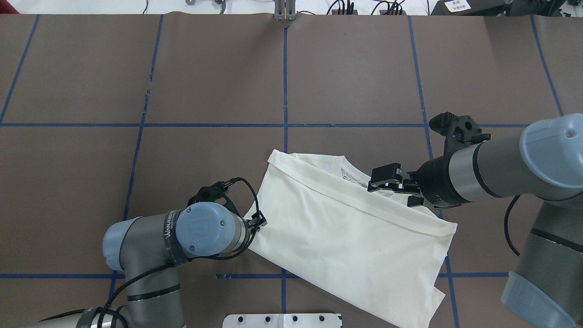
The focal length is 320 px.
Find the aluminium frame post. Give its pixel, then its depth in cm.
(284, 10), 98.9 cm
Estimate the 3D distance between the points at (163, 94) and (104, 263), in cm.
47.8
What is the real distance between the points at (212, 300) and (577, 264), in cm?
66.5
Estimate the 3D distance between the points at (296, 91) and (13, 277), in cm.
83.8
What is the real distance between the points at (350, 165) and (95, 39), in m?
0.875
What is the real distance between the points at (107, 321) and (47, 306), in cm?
41.8
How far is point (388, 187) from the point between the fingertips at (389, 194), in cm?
6.9
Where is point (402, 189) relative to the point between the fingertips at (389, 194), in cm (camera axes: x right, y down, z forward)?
-0.4, -1.5, -8.2
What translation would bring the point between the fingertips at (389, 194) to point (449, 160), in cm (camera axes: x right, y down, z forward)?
3.4, -6.3, -16.5
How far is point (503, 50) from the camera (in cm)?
99.1
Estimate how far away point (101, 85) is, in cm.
93.8
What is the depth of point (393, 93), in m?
0.940
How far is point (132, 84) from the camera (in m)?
0.940
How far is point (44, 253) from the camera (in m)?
0.764
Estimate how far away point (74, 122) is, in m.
0.894
